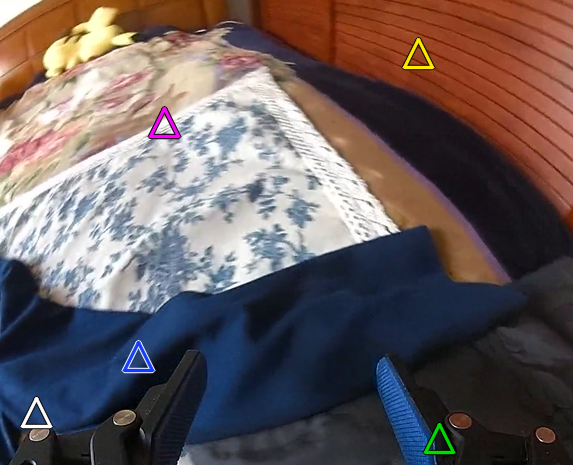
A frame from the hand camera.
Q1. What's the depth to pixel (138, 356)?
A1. The range from the camera to pixel (138, 356) is 17.1 centimetres.

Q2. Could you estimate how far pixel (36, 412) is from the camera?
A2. The distance from the camera to pixel (36, 412) is 16.5 centimetres.

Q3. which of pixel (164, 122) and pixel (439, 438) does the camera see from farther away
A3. Given pixel (164, 122) and pixel (439, 438), the farther one from the lens is pixel (164, 122).

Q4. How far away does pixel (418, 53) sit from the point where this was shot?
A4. The depth of pixel (418, 53) is 43.5 centimetres.

